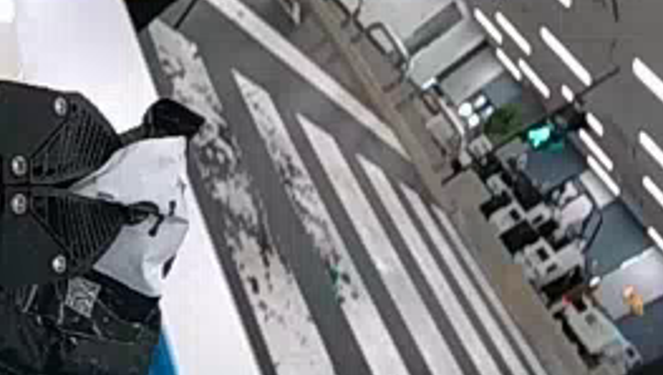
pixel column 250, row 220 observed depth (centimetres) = 234
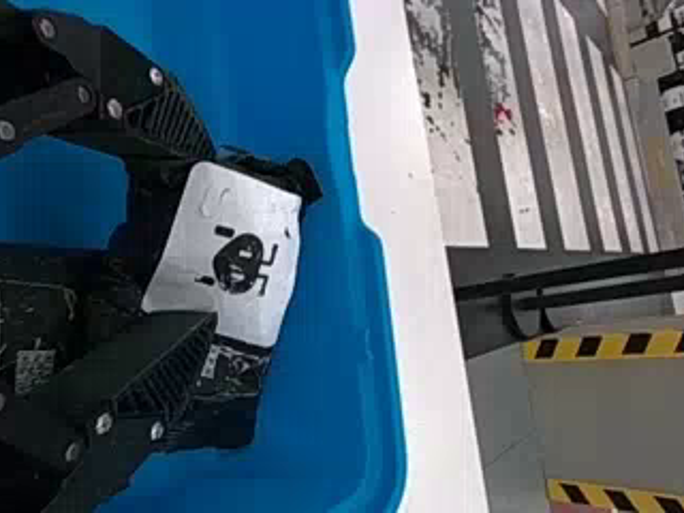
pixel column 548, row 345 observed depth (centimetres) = 207
